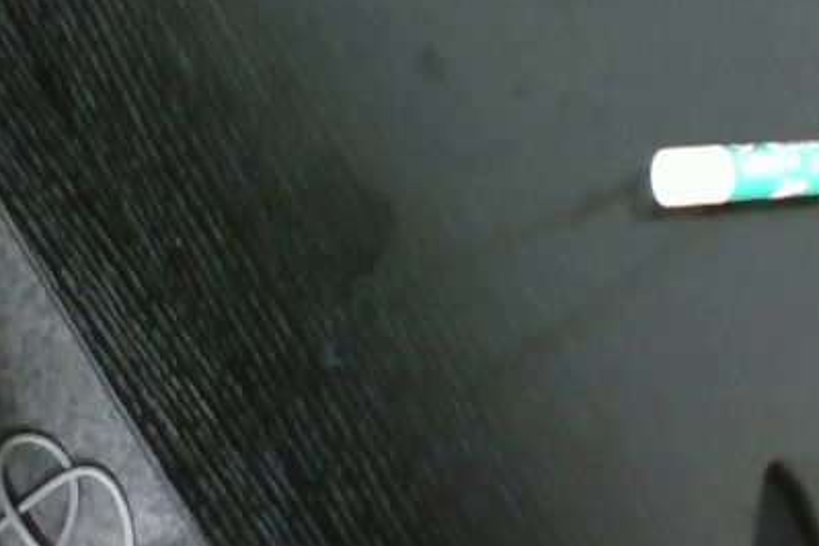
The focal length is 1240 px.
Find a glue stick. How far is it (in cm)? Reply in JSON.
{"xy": [768, 171], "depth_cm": 44.8}
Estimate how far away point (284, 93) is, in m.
0.417
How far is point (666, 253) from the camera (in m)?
0.441
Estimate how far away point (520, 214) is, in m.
0.428
